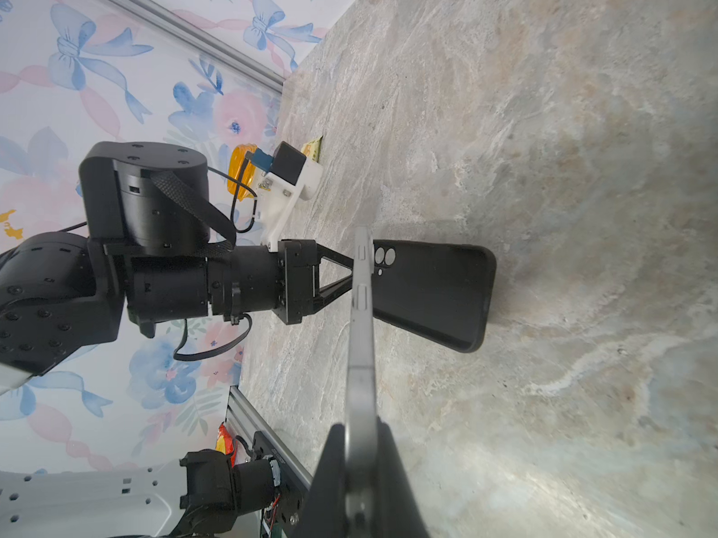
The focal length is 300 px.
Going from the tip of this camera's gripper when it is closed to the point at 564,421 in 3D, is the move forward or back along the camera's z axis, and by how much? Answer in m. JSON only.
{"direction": "forward", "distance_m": 0.102}

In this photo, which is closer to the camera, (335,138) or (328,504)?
(328,504)

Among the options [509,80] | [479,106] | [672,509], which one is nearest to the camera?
[672,509]

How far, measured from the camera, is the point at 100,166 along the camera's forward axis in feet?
0.572

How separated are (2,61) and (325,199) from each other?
0.588 meters

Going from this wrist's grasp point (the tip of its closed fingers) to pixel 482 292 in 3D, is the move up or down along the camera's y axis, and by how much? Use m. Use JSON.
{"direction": "up", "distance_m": 0.034}

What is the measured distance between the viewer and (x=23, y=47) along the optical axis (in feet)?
1.715

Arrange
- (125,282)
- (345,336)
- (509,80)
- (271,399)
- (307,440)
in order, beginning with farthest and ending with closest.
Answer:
(271,399) → (307,440) → (345,336) → (509,80) → (125,282)

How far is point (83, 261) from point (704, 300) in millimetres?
379

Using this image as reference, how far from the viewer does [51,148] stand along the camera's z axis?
54.0cm

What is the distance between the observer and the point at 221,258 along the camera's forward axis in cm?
24.4

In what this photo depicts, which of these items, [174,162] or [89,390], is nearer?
[174,162]

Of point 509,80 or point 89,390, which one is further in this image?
point 89,390

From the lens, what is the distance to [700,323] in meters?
0.157

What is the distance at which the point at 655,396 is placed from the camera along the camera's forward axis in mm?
166

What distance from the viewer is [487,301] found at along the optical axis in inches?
9.30

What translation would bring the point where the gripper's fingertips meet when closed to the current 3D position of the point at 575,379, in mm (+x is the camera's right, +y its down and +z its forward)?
(141, 16, 101)

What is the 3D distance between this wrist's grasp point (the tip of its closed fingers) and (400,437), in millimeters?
237

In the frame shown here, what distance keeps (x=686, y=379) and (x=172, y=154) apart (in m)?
0.324

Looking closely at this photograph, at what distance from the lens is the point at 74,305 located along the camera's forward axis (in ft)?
0.614

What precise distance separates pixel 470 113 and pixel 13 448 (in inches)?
33.18

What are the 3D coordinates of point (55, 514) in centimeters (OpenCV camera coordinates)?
(-30.0, 22.9, 29.6)

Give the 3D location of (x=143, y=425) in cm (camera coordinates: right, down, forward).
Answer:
(-44.5, 30.4, 62.2)

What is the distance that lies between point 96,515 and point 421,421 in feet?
1.161

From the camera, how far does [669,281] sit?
169 mm

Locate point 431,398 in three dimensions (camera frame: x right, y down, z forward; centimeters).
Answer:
(6.7, 11.3, 27.9)

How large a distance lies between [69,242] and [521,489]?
0.363m
